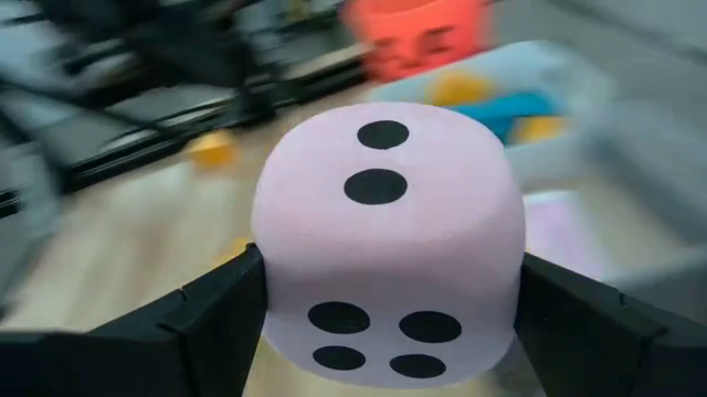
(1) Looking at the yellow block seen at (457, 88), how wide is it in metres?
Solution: 0.037
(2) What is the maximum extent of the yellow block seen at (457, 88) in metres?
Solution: 0.072
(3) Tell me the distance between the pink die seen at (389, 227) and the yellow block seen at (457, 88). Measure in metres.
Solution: 0.349
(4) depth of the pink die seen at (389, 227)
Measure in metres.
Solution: 0.085
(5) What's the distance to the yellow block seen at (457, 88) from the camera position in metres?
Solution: 0.391
